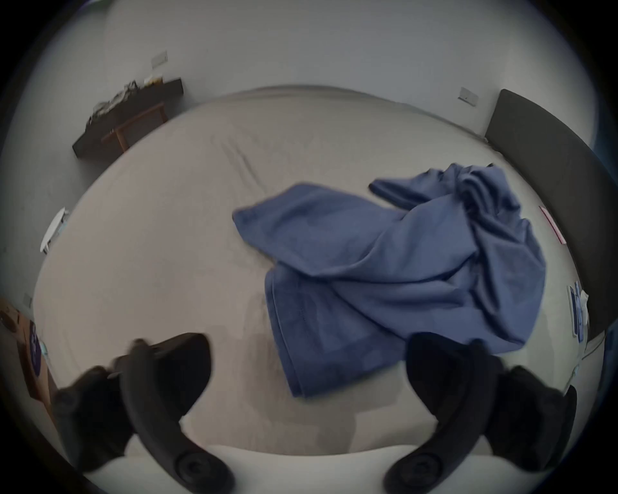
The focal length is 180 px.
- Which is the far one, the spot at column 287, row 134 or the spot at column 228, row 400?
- The spot at column 287, row 134 is the farther one.
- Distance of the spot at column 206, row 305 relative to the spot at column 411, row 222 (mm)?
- About 190 mm, straight-line.
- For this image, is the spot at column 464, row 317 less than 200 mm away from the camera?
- Yes.
